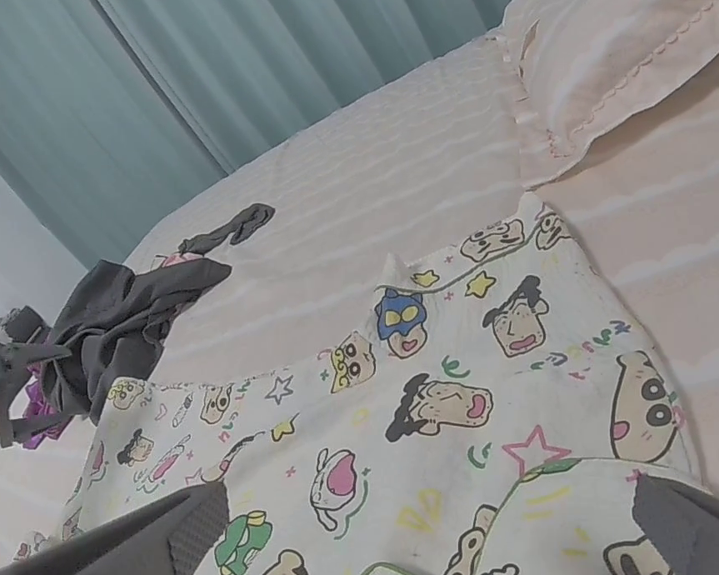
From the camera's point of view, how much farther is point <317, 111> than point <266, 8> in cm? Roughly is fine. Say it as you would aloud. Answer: Twenty-two centimetres
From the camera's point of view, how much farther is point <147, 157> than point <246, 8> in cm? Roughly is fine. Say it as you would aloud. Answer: Fifty-three centimetres
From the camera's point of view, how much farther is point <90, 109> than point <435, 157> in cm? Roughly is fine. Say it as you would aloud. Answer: One hundred thirty centimetres
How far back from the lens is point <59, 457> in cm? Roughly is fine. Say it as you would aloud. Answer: Fifty-six centimetres
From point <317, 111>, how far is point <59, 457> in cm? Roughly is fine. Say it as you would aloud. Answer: One hundred forty-one centimetres
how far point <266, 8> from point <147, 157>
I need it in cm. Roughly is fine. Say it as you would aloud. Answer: Ninety-four centimetres
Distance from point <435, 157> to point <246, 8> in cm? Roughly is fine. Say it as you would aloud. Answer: One hundred thirty-three centimetres
